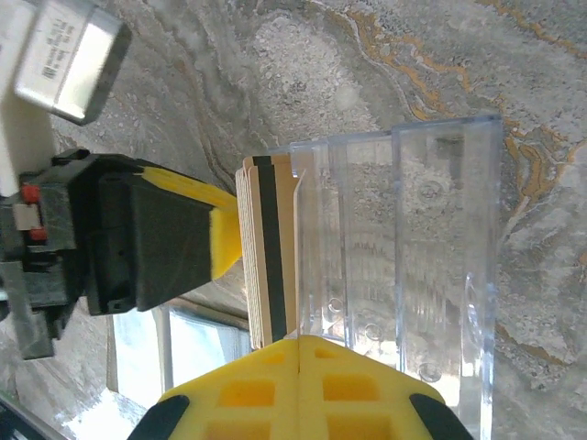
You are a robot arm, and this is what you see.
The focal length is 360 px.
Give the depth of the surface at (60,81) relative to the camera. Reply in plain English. From the lens, the surface at (60,81) is about 12.4 centimetres away.
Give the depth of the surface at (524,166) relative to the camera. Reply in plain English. From the lens, the surface at (524,166) is about 15.6 centimetres away.
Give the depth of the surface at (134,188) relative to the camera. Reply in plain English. From the lens, the surface at (134,188) is about 14.4 centimetres away.
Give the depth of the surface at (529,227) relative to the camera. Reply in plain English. From the lens, the surface at (529,227) is about 15.9 centimetres away.
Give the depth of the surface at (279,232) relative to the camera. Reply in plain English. From the lens, the surface at (279,232) is about 16.6 centimetres away.
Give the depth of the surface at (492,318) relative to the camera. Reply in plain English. From the lens, the surface at (492,318) is about 17.0 centimetres away.
